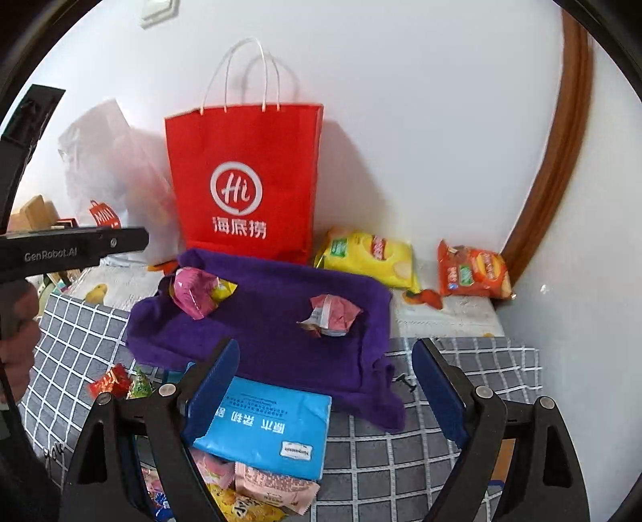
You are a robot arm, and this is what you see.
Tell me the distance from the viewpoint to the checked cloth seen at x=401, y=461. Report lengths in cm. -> 20.7 cm
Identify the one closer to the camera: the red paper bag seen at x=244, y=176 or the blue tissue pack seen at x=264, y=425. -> The blue tissue pack
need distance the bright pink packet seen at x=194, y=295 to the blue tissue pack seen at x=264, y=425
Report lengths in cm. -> 19.1 cm
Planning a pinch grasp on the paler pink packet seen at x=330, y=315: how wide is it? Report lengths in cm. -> 5.6 cm
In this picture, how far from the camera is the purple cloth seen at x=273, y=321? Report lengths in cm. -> 34.3 cm
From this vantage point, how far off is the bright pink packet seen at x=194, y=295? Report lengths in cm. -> 29.0 cm
